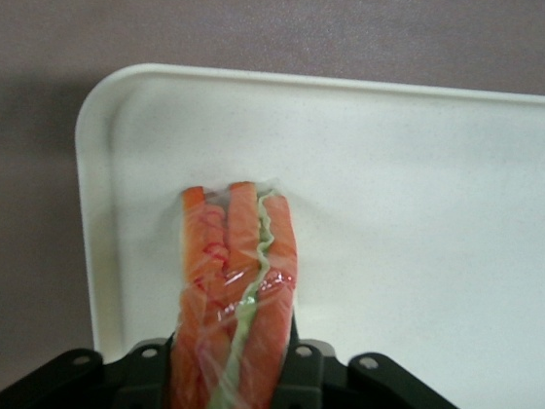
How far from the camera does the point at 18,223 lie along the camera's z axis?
0.587ft

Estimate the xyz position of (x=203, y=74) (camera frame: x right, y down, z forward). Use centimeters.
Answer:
(-3.0, -5.7, 16.4)

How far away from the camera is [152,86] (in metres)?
0.165

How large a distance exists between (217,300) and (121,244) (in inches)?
3.40

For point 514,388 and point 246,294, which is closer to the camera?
point 246,294

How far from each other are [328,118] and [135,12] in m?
0.095

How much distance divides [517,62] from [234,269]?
169 millimetres

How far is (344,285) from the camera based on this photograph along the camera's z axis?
0.209 meters

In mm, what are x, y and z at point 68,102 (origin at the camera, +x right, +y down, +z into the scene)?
(-90, -45, 165)

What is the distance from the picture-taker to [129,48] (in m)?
0.160

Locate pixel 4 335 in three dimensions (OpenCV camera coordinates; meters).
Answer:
(-0.140, 0.068, 0.197)

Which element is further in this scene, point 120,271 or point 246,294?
point 120,271

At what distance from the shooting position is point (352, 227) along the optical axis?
0.651 ft

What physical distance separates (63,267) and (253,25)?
0.148m

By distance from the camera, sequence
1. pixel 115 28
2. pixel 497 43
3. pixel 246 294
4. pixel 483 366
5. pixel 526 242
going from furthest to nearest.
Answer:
pixel 483 366
pixel 526 242
pixel 497 43
pixel 115 28
pixel 246 294

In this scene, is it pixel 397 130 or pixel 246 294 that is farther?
pixel 397 130

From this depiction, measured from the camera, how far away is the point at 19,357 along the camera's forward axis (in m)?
0.202

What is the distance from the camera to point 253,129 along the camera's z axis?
176mm

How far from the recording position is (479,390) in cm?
24.7

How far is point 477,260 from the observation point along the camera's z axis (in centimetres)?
21.5

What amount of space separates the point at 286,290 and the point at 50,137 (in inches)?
5.01

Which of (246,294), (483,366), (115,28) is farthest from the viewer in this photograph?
(483,366)

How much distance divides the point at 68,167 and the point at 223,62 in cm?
8.6
